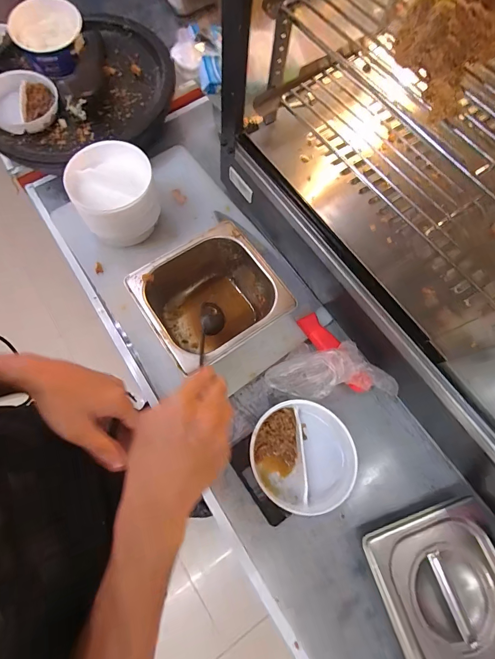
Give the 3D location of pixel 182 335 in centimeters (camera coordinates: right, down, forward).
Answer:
(-10.3, 0.7, 52.7)

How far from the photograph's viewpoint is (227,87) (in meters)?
0.43

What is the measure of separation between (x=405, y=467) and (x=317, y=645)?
0.23m

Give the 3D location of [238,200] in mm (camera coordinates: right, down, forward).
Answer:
(-20, -228, 594)

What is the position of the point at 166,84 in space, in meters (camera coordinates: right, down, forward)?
(-0.146, -0.438, 0.576)

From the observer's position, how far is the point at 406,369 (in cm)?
54.8

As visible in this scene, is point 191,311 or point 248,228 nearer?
point 191,311

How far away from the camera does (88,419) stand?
325mm

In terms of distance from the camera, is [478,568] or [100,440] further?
[478,568]

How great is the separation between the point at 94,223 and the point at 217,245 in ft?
0.62

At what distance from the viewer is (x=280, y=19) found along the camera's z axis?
0.37m

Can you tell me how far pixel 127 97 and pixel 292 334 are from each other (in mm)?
535

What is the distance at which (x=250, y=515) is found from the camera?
470mm

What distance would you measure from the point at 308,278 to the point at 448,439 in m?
0.30

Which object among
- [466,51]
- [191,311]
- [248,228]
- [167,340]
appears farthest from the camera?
[248,228]

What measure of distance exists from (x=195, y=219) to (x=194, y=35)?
10.74 inches

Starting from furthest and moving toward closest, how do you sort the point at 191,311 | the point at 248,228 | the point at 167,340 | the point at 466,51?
the point at 248,228 > the point at 191,311 > the point at 167,340 > the point at 466,51

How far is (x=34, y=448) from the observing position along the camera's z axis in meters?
0.30

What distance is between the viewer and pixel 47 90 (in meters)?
0.58

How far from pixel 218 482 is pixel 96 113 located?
2.128 feet

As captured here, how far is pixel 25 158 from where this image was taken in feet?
1.73

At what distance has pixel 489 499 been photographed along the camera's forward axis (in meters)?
0.50

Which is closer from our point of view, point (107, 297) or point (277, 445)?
point (277, 445)
